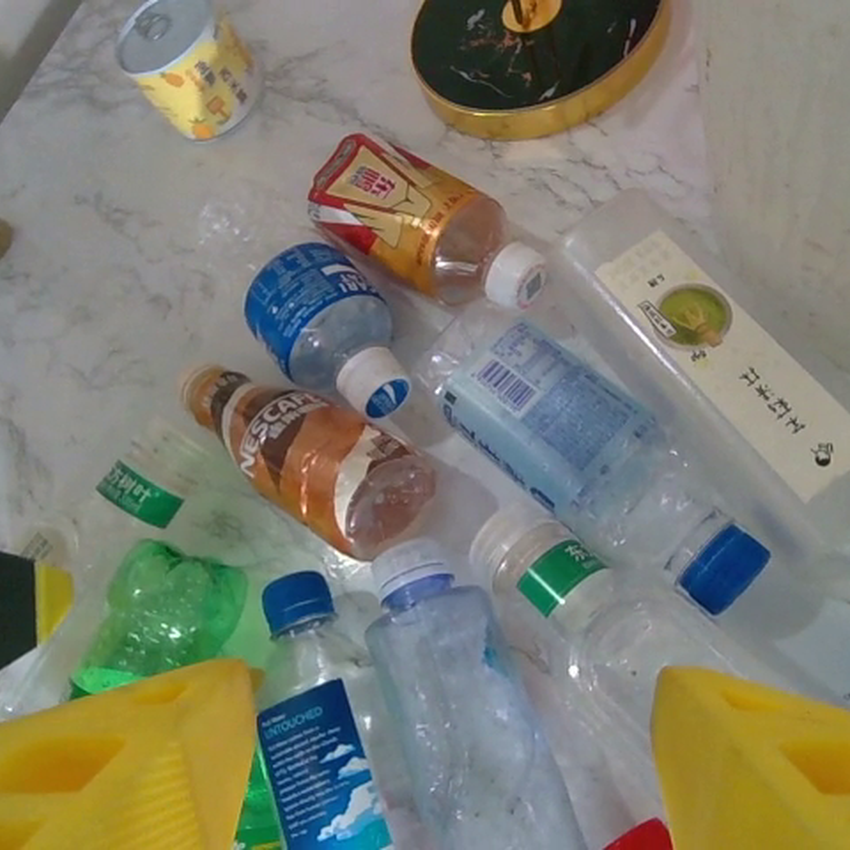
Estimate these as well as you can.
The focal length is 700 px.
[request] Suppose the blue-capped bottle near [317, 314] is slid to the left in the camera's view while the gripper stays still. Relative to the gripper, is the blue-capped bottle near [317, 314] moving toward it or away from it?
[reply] away from it
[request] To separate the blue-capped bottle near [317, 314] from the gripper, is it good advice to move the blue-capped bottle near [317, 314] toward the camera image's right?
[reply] no
